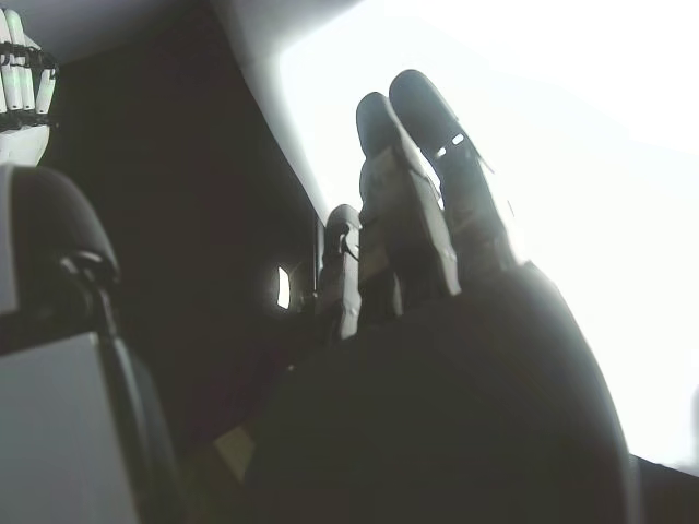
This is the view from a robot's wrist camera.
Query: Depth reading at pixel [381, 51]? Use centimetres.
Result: 43.6 centimeters.
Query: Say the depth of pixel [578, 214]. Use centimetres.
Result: 40.0 centimeters.
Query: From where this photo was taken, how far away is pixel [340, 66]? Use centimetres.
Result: 48.1 centimeters.
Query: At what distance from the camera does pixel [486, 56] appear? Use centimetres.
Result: 37.2 centimeters.
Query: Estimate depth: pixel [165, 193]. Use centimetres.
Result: 80.1 centimeters.
